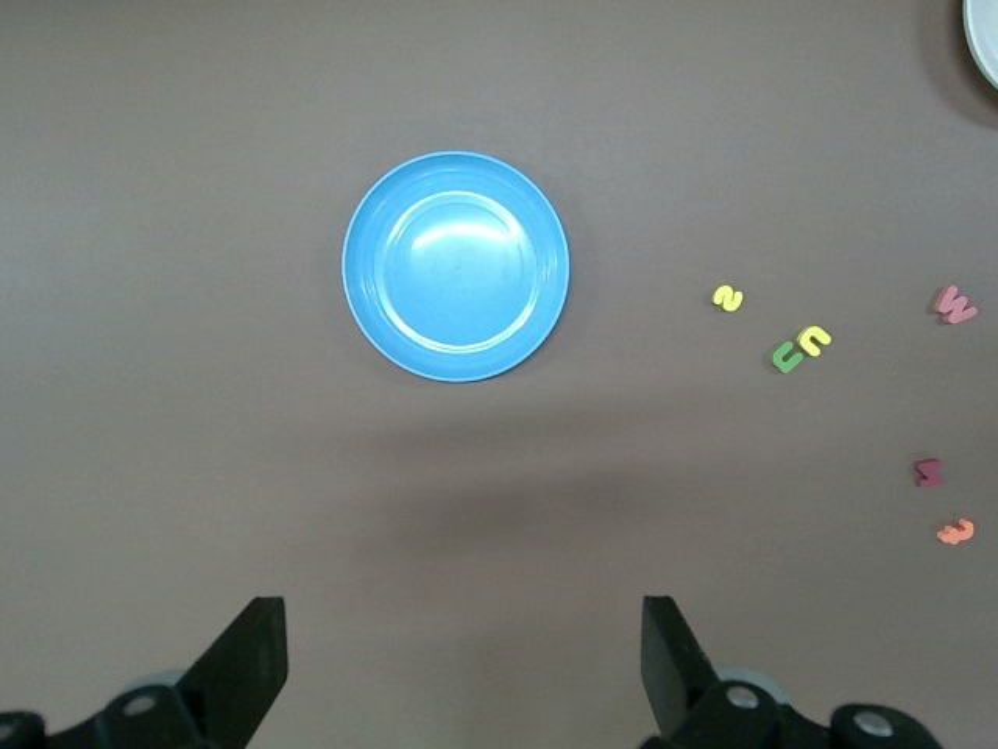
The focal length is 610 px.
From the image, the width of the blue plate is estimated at 19.8 cm.
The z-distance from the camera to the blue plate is 54.2 cm.
